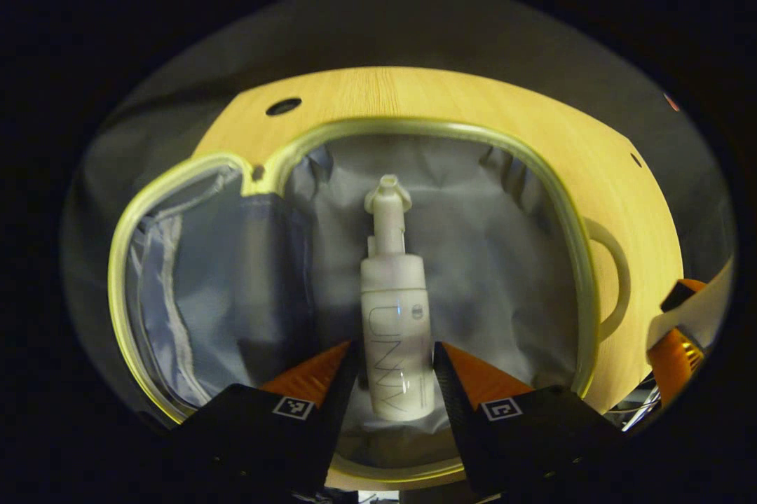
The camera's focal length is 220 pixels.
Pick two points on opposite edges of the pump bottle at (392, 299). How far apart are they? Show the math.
Real size: about 4.1 cm
Edge pixels: (360, 302), (428, 296)
Size in pixels = sqrt((428 - 360)^2 + (302 - 296)^2) = 68 px
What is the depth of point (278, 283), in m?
0.12
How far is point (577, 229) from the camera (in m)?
0.12
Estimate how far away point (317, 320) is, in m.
0.16
